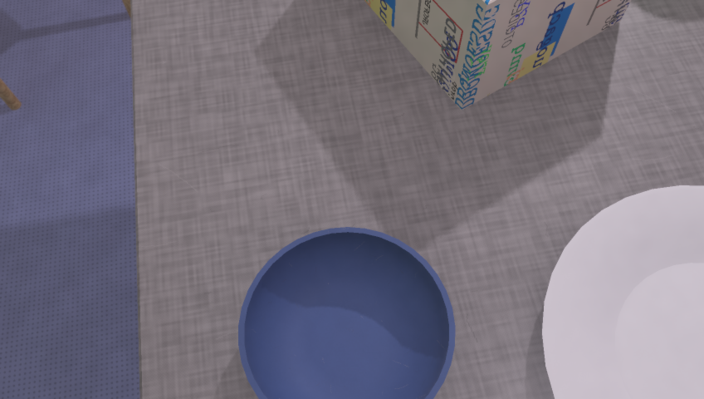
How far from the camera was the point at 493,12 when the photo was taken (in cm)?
32.6

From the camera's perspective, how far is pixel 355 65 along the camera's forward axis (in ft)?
1.374

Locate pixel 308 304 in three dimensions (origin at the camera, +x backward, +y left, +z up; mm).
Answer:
(-337, 24, -58)

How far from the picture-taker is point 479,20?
329 mm

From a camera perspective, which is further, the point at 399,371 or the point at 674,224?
the point at 674,224

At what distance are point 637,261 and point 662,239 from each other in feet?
0.067

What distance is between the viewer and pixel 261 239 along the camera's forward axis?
1.182 ft

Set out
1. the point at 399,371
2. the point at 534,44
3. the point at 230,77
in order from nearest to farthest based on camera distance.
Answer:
the point at 399,371, the point at 534,44, the point at 230,77

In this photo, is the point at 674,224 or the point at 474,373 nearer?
the point at 474,373

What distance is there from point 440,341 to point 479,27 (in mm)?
169

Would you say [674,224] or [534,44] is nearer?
[674,224]

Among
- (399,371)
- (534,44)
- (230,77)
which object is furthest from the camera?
(230,77)

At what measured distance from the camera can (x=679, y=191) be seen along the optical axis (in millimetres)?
350

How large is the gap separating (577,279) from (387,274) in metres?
0.103

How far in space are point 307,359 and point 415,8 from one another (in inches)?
8.78

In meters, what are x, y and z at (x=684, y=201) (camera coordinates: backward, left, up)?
(-0.349, -0.190, -0.001)

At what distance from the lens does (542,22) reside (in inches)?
14.41

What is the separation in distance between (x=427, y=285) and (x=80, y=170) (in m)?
1.271

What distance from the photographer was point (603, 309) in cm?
32.9

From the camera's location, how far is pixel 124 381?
1.182 meters

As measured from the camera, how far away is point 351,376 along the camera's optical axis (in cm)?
31.9

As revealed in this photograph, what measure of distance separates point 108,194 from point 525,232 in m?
1.202

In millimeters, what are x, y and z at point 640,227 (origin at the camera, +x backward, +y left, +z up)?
(-345, -163, -16)
